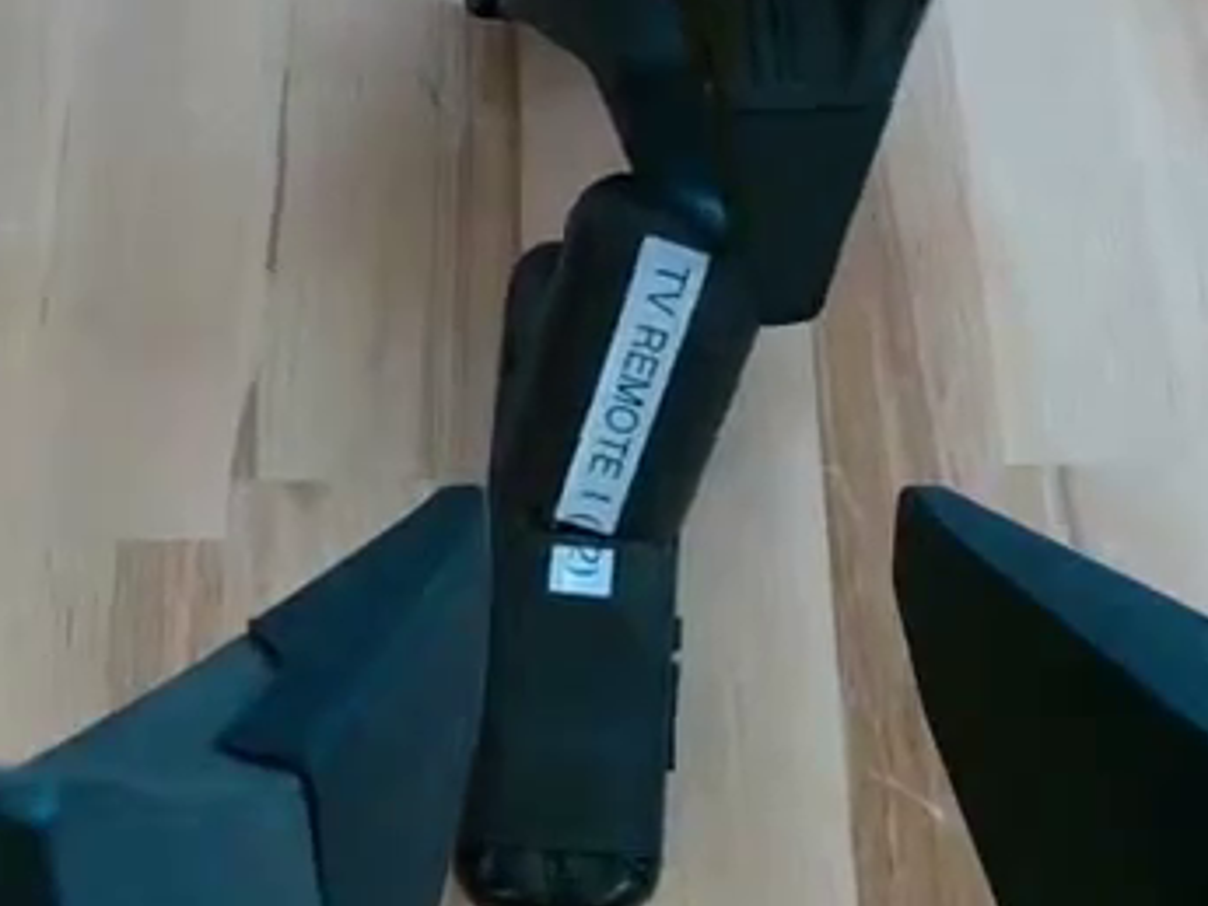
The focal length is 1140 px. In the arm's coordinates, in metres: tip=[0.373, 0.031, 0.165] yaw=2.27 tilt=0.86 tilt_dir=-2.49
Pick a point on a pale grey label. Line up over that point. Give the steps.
Pale grey label: pixel (674, 267)
Spot straight below the gripper: (626, 761)
Offset right in the picture ~ 0.007 m
Offset up in the picture ~ 0.078 m
Picture right, in the arm's axes = (cos(yaw), sin(yaw)) = (cos(2.27), sin(2.27)) = (-0.644, 0.765)
Picture up, in the arm's axes = (-sin(yaw), cos(yaw)) = (-0.765, -0.644)
Move = offset right * picture right + offset up * picture up = 0.007 * (-0.644, 0.765) + 0.078 * (-0.765, -0.644) = (-0.064, -0.045) m
Goal = tip + move = (0.373, 0.031) + (-0.064, -0.045) = (0.309, -0.014) m
Distance to move = sqrt((-0.064)**2 + (-0.045)**2) = 0.078 m
Lined up already (within 0.02 m)? 0.078 >= 0.02, so no
